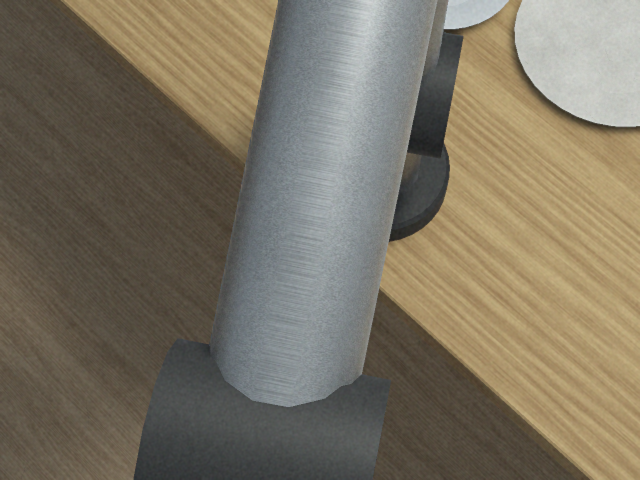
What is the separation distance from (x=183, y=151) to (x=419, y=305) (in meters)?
0.856

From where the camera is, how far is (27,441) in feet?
5.970

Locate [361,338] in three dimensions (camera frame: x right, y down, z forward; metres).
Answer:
(0.022, 0.052, 0.675)

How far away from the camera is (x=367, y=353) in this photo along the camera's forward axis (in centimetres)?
187.8

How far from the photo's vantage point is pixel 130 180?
1992 mm

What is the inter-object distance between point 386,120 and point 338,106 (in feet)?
0.090

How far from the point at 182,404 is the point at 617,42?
0.860 m

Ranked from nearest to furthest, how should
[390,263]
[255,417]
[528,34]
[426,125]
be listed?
[255,417], [426,125], [390,263], [528,34]

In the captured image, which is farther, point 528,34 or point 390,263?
point 528,34

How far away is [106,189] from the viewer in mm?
1985

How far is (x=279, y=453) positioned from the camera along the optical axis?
2.105 ft

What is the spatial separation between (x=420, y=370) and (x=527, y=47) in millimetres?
654

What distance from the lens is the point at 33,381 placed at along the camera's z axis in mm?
1856

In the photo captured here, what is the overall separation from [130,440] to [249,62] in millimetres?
691

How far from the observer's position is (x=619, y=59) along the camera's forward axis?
4.443ft

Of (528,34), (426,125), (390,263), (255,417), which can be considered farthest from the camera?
(528,34)

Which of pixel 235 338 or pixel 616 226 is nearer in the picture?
pixel 235 338

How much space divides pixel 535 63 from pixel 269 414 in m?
0.784

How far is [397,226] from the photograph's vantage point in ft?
4.069

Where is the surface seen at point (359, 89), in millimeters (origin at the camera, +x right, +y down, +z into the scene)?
(20, -76, 652)

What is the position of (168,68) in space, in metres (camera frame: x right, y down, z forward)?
(-0.159, -0.180, 1.350)

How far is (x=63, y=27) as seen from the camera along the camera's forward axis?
82.97 inches
